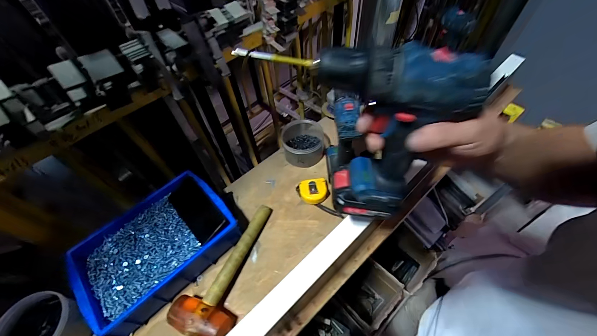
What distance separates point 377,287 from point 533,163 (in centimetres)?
99.6

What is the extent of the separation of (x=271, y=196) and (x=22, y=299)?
49.6 centimetres

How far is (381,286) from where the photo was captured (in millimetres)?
1147

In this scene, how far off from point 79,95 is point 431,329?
698 millimetres

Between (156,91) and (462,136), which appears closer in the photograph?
(462,136)

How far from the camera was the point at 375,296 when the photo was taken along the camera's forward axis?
1.141 meters

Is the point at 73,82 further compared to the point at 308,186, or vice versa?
the point at 308,186

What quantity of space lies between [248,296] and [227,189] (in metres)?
0.272

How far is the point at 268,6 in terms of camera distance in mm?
632

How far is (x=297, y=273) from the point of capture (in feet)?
1.342

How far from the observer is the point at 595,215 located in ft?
0.876

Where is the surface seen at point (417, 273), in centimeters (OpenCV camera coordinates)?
(53.0, 46.9, 113.5)

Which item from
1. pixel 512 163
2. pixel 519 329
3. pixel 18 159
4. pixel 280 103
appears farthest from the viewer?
pixel 280 103

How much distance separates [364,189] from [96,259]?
56.1cm

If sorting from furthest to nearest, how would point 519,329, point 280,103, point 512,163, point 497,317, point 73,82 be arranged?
point 280,103 → point 73,82 → point 512,163 → point 497,317 → point 519,329

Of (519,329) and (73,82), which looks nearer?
(519,329)

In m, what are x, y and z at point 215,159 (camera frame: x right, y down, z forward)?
(-0.297, -0.031, 0.910)

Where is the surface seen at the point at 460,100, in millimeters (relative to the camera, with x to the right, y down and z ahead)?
(143, -59, 224)

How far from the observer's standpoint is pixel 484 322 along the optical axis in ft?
0.951

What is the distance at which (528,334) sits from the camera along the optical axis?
225 mm

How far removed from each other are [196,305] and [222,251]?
116 millimetres

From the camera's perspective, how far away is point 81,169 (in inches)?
24.38

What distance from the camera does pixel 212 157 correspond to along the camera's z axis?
905mm
